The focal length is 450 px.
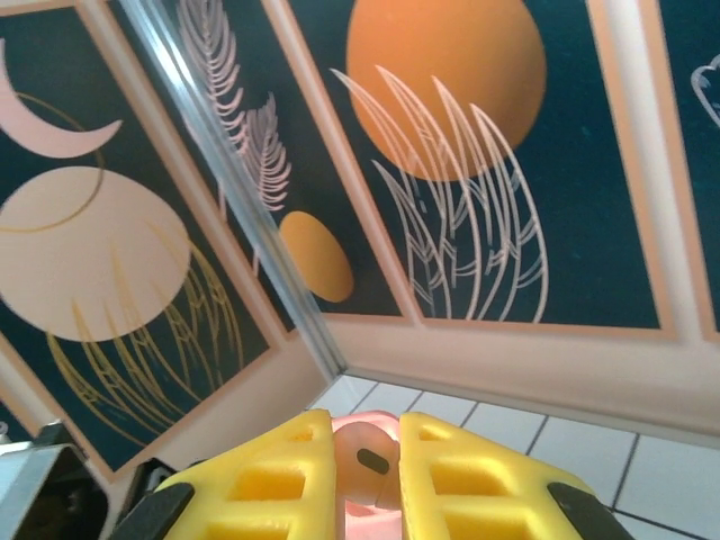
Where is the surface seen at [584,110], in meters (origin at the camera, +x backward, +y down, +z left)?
(-0.380, -0.141, -0.194)

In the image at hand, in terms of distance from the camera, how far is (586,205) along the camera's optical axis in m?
0.422

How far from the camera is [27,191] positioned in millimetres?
597

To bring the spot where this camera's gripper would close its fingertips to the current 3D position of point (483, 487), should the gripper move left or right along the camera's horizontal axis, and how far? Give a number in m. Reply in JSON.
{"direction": "right", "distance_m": 0.018}

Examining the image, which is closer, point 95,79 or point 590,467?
point 590,467

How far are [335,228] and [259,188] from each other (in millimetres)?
178

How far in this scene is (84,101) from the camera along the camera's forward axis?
2.111 feet

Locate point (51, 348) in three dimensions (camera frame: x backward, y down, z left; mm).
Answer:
(-607, 101, 426)

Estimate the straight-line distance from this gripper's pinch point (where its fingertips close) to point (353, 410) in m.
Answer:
0.665

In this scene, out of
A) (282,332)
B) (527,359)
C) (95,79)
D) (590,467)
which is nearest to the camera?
(590,467)

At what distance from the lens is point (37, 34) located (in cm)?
60.9

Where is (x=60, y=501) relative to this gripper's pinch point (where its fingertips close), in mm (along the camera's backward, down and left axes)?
(-52, 40, 101)

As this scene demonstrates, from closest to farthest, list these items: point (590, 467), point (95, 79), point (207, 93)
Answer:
point (590, 467), point (95, 79), point (207, 93)

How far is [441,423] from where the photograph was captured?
8.4cm

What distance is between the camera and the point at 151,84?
70.0cm

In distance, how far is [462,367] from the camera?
2.193ft

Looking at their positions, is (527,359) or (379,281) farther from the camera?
(379,281)

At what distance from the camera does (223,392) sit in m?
0.761

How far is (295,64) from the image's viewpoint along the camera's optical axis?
1.863 ft

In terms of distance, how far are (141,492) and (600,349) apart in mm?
470

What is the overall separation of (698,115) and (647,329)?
0.698 feet

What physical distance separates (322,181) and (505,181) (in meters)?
0.285

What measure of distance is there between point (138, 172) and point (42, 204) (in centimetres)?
13.9

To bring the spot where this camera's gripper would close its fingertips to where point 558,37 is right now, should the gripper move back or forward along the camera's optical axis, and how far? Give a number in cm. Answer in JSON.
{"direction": "forward", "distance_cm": 27.1}

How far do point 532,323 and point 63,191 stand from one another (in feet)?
2.165

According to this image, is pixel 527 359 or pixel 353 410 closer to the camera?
pixel 527 359

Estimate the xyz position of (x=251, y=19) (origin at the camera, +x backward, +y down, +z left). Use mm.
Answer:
(-577, -334, 142)
